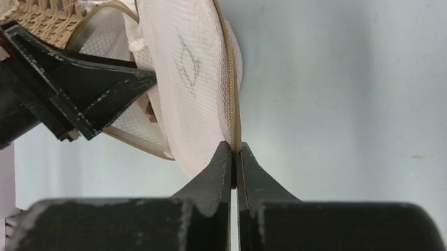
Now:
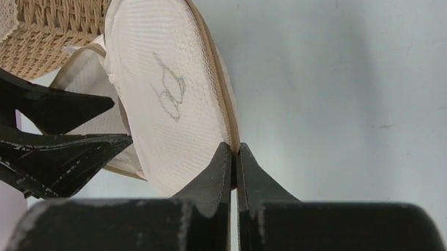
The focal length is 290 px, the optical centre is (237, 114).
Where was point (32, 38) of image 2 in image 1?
[32, 20]
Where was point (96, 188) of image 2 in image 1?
[90, 182]
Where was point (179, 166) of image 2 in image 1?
hidden
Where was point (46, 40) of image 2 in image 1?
[47, 23]
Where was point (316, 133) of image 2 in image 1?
[338, 153]
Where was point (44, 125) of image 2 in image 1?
moved
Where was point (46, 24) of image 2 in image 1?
[48, 7]
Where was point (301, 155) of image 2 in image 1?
[318, 175]
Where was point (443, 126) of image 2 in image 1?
out of view
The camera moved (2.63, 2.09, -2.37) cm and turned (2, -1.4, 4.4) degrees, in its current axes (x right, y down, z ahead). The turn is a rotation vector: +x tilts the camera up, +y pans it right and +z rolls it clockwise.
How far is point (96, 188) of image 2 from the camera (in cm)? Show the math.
Match in image 1: (90, 182)
Lens distortion: small
Corrected for the turn = (90, 182) rotated by (-2, 1.4, -4.4) degrees = (103, 203)
Disparity in y = 203 - 188 = 15 px
Pixels from centre = 203 - 114 = 89 px
Depth = (focal length * move down - pixels from centre * move ahead) / disparity = (290 * 2.09 - 89 * (-2.37)) / 15 = (606.1 - (-210.93)) / 15 = 817.03 / 15 = 54.5 cm
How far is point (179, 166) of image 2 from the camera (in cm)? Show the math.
Match in image 1: hidden, so can't triangulate
Estimated depth ~ 19.2 cm
